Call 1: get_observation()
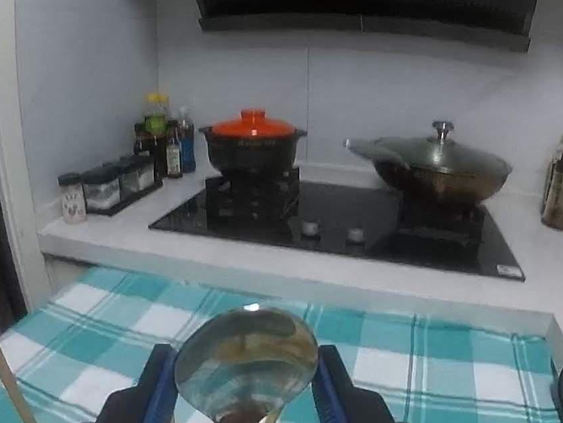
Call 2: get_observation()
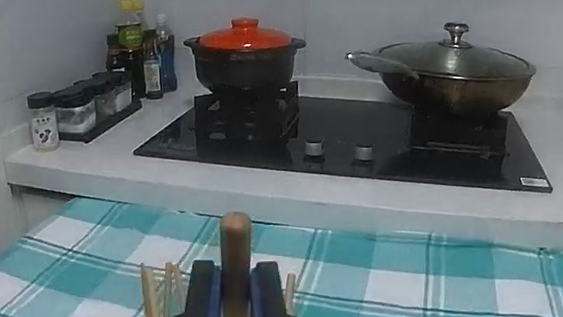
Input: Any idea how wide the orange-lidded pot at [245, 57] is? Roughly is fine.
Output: Maybe 206 millimetres.
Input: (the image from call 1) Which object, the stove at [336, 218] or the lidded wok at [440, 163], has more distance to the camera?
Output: The stove.
